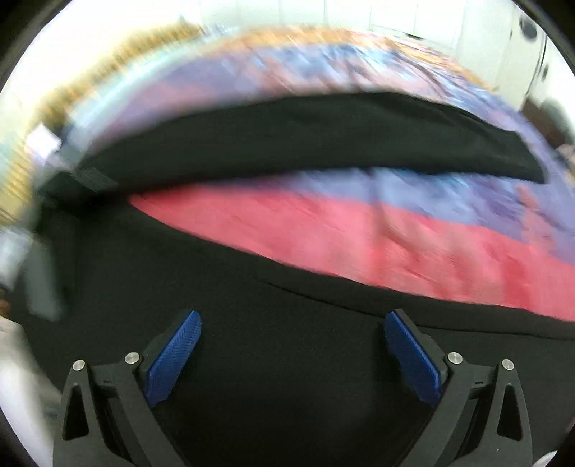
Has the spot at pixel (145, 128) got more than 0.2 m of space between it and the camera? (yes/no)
Yes
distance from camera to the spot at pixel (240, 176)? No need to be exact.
Around 0.19 m
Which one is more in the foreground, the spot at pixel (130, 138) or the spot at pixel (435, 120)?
The spot at pixel (435, 120)
